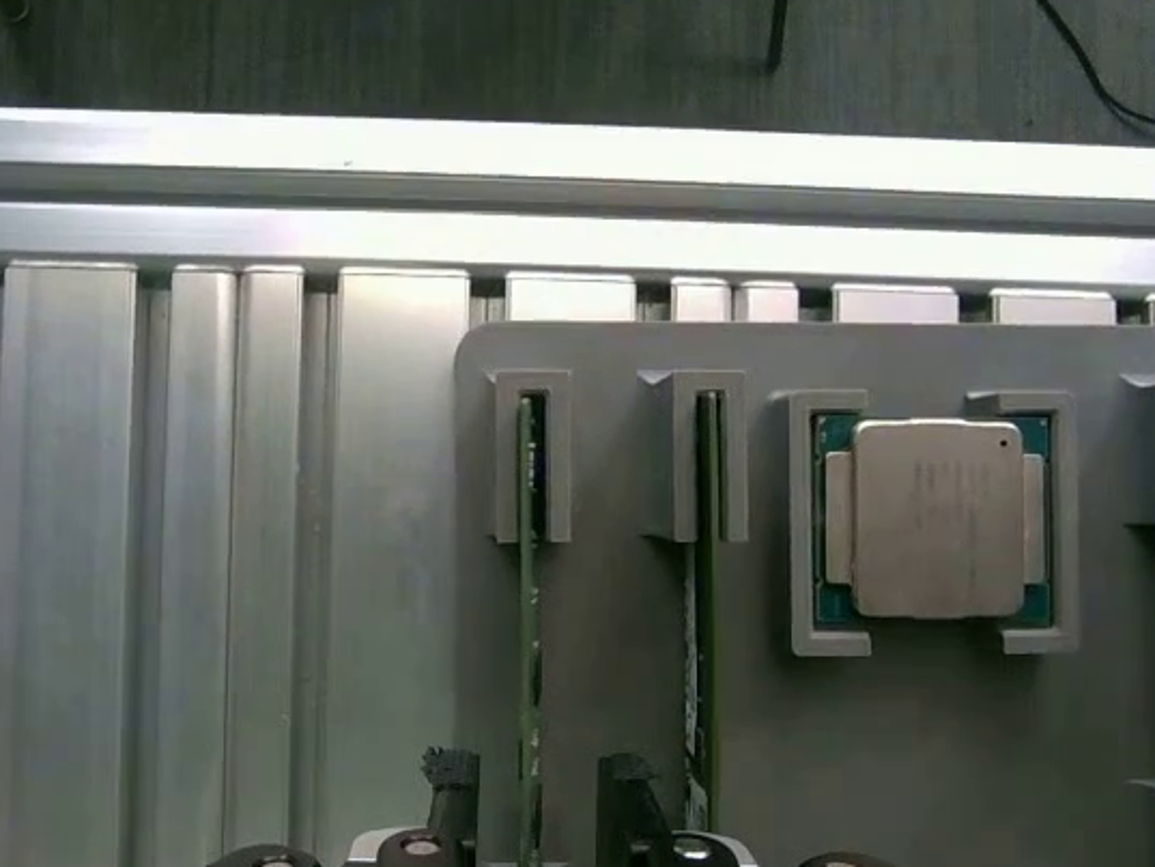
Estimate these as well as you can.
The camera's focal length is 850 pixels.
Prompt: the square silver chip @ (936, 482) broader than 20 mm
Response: yes

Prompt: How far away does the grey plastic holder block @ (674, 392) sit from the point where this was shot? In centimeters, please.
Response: 17 cm

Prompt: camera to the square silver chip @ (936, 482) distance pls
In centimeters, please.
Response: 18 cm

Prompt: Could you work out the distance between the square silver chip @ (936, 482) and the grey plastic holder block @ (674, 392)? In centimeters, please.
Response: 6 cm

